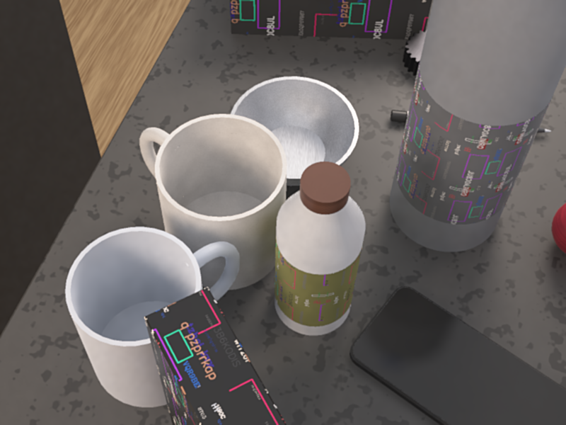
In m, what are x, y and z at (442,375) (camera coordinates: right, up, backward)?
(0.112, -0.114, -0.594)

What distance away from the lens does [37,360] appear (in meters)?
0.602

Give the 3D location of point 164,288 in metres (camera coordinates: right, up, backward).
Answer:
(-0.085, -0.054, -0.607)

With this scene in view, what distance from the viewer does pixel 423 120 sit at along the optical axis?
1.842 feet

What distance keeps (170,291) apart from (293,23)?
0.955 feet

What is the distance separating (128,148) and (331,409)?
277 millimetres

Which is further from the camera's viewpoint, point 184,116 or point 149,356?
point 184,116

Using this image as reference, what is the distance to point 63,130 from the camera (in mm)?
1316

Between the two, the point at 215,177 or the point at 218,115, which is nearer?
the point at 218,115

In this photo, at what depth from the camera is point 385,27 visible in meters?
0.768

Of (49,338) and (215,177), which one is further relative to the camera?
(215,177)

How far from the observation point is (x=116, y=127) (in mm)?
1790

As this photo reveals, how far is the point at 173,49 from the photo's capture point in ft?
2.520

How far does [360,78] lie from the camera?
0.754 meters

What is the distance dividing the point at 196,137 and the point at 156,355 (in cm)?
21.0

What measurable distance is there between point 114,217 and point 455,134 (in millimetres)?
278

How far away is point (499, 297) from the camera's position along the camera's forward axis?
637mm
